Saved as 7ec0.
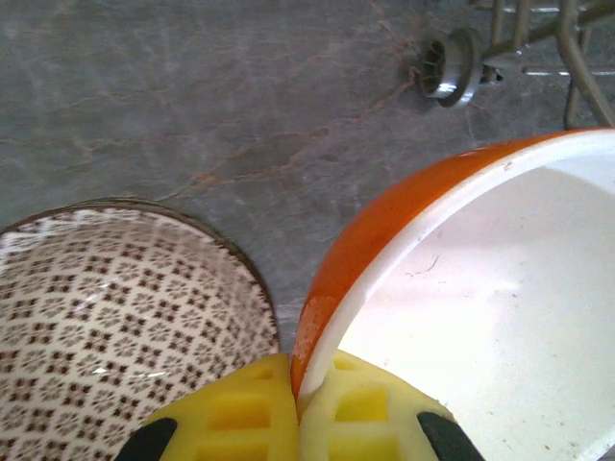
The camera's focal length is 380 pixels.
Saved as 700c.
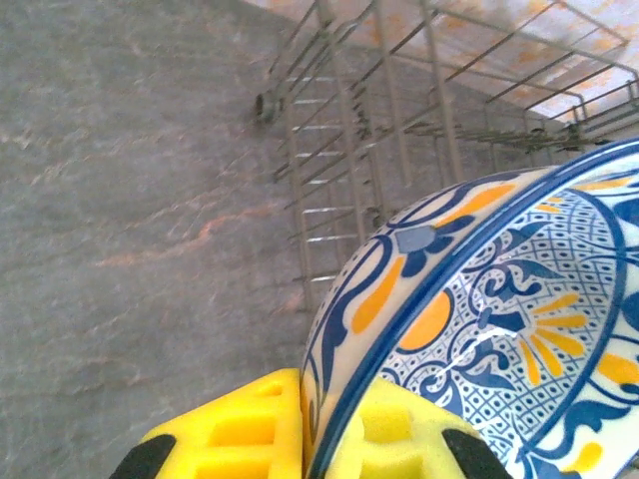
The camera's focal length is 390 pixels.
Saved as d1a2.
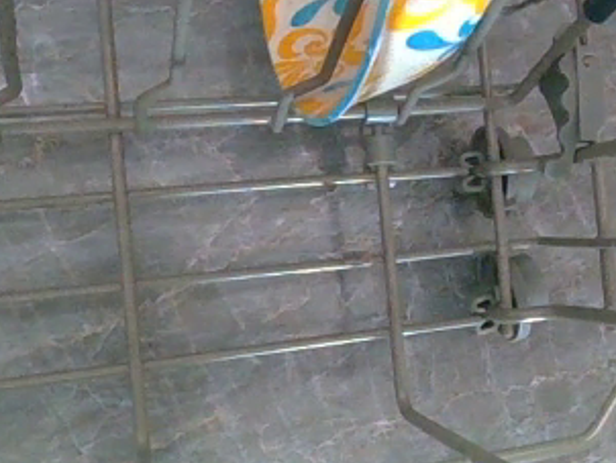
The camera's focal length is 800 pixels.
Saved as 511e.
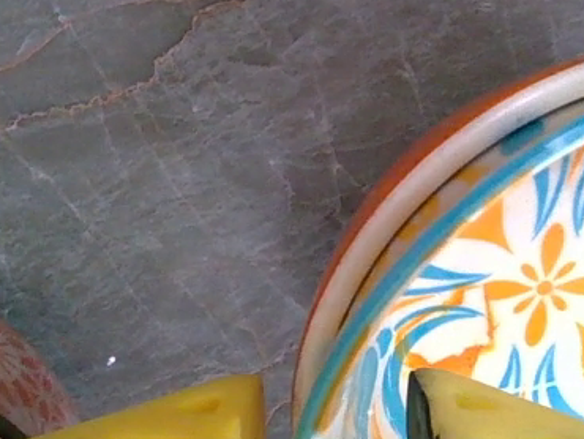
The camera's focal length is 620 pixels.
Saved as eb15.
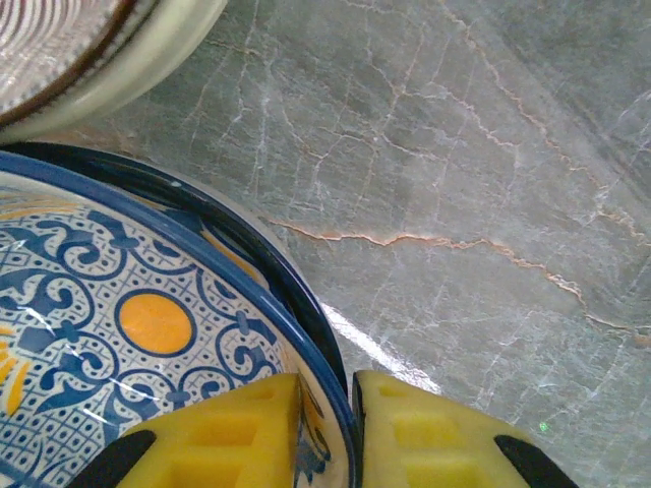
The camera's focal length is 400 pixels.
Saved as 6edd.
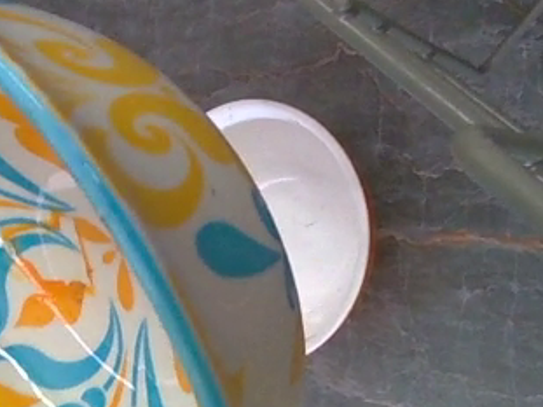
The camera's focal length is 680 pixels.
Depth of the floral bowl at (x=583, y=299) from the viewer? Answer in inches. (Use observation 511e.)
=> 5.0 inches
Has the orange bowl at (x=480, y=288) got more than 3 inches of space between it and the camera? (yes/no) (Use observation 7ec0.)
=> yes
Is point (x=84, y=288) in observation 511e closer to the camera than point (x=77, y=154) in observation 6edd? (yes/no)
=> no
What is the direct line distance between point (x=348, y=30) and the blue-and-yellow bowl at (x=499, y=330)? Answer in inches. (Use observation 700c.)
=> 18.0 inches
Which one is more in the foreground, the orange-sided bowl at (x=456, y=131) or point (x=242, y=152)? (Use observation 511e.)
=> the orange-sided bowl at (x=456, y=131)
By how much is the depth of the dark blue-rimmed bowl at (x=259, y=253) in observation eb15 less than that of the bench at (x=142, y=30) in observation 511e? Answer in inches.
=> 1.9 inches
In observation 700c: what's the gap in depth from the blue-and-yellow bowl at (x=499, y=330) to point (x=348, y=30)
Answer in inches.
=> 13.8 inches
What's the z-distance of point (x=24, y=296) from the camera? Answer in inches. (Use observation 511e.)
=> 5.8 inches
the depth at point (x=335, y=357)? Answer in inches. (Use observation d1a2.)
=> 12.2 inches
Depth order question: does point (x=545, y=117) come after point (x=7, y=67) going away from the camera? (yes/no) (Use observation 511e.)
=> no
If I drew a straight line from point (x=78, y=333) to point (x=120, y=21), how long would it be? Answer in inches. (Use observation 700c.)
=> 11.6 inches
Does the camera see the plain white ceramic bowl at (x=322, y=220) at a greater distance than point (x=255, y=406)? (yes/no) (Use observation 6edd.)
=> yes
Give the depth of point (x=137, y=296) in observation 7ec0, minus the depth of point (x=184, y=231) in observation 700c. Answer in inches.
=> -7.4 inches
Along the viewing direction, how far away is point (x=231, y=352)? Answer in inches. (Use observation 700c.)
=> 14.5 inches
